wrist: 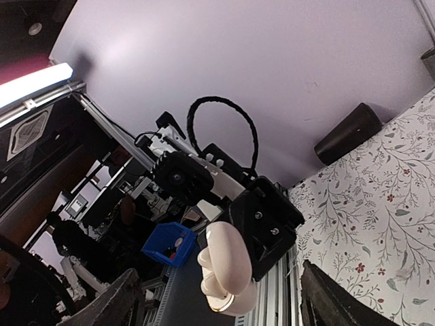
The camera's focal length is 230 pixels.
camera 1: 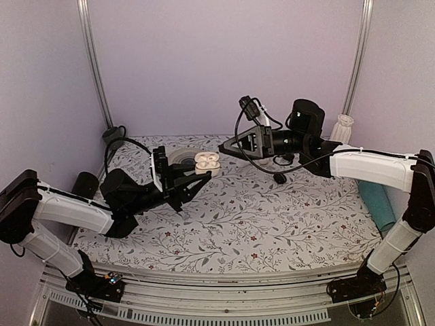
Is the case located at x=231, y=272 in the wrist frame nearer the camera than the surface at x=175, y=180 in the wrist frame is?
yes
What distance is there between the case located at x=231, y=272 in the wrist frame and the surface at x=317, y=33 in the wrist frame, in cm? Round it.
Close to 63 centimeters.
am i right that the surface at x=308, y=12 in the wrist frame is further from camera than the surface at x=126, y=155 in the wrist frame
no
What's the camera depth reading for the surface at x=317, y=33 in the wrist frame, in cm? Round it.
I'd estimate 52 centimeters.
